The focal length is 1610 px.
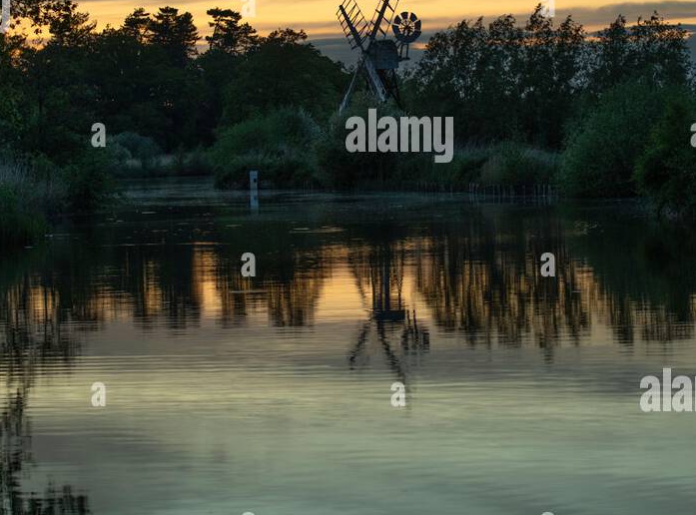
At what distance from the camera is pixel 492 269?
27.8m

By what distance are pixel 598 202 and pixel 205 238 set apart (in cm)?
2359

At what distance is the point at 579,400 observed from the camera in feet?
44.4

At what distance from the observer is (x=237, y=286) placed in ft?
83.9

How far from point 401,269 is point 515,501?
61.3 ft

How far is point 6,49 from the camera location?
3599 centimetres

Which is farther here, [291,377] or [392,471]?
[291,377]

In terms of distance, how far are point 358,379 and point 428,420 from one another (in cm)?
252

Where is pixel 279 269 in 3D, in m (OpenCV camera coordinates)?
(-1.23, 0.22, 29.06)

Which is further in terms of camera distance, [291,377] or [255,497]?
[291,377]

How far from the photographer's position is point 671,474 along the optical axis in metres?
10.5

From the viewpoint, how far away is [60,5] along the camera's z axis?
43030mm

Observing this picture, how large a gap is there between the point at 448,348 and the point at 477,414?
4.35 meters

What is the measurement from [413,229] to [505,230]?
263cm

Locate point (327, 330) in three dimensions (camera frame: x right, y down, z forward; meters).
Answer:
(-0.25, 0.87, 19.31)

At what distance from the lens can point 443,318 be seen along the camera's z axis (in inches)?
800

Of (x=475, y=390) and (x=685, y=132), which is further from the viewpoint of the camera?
(x=685, y=132)

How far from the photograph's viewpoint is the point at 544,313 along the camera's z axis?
20455 millimetres

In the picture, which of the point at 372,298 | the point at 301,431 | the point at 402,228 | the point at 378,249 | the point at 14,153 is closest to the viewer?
the point at 301,431

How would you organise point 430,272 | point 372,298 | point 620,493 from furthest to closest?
1. point 430,272
2. point 372,298
3. point 620,493

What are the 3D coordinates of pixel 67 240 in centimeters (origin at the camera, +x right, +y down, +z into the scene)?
(-724, -46, 4193)

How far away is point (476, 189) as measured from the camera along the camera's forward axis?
72101 millimetres

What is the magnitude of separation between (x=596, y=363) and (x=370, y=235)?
2445 centimetres
